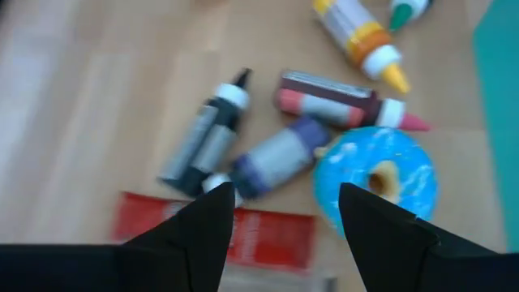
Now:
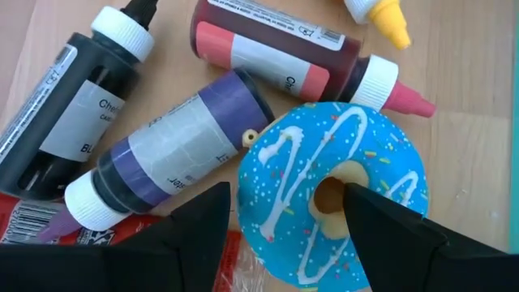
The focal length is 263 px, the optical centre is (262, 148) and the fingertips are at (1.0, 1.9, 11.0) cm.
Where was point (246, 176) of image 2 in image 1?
[322, 174]
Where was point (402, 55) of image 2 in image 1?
[405, 96]
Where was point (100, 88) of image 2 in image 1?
[225, 128]
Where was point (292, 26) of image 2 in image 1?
[337, 86]
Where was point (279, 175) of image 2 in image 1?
[343, 171]
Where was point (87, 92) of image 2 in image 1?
[218, 131]
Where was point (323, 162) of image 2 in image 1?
[370, 161]
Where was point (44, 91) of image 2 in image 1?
[198, 131]
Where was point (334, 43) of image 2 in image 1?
[363, 93]
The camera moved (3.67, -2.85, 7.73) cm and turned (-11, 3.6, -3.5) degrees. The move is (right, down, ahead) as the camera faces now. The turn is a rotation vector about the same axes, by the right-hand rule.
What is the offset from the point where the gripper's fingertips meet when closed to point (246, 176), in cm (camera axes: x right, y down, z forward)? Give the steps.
In image 1: (322, 174)
Lens distortion: small
With the camera's turn undone = (322, 174) rotated by (11, -3.6, 3.5) degrees = (305, 126)
Parallax in x = 305 − 246 = 59 px
Pixels from centre = 305 − 262 = 43 px
Depth = (focal length × move right − pixels from centre × move ahead) / parallax = (263 × 3.67 − 43 × 7.73) / 59 = (965.21 − 332.39) / 59 = 632.82 / 59 = 10.7 cm
Right of the camera = (x − centre x) × depth / focal length = (246 − 262) × 10.7 / 263 = -0.7 cm
Down from the camera = (y − centre y) × depth / focal length = (176 − 148) × 10.7 / 263 = 1.1 cm
From the fingertips = (right, down, depth) − fingertips = (-0.7, 1.1, 10.7) − (1.0, 1.9, 11.0) = (-1.7, -0.8, -0.3) cm
Between the fingers? yes
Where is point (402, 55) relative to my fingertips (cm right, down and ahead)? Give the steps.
In image 1: (405, 96)
Lens distortion: small
With the camera's turn undone = (405, 96) rotated by (11, -3.6, 3.5) degrees = (396, 52)
Parallax in x = 396 − 402 = -6 px, too small to triangulate
Estimated depth ≈ 15.3 cm
Right of the camera ≈ 8.3 cm
Down from the camera ≈ -5.5 cm
From the fingertips = (right, down, depth) − fingertips = (8.3, -5.5, 15.3) − (1.0, 1.9, 11.0) = (7.3, -7.4, 4.3) cm
Between the fingers? no
